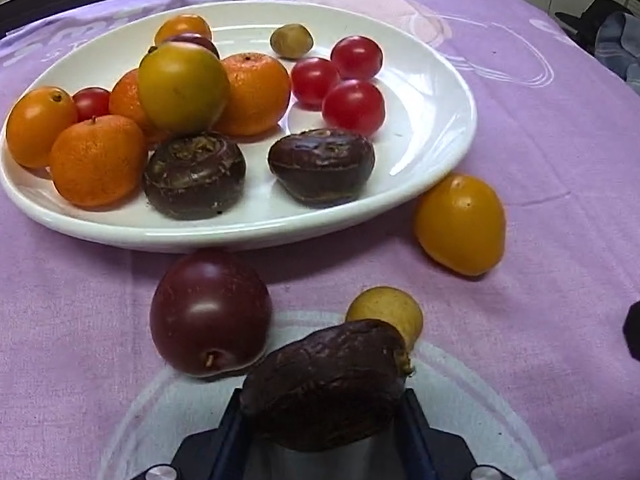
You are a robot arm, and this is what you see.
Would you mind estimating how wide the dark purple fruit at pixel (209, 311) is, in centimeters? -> roughly 3.5 centimeters
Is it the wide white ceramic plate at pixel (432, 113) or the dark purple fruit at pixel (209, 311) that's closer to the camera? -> The closer one is the dark purple fruit.
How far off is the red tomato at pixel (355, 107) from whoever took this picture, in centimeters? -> The camera is 17.6 centimeters from the red tomato at pixel (355, 107).
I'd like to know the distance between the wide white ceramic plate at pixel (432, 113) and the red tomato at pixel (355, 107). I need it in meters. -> It's about 0.053 meters.
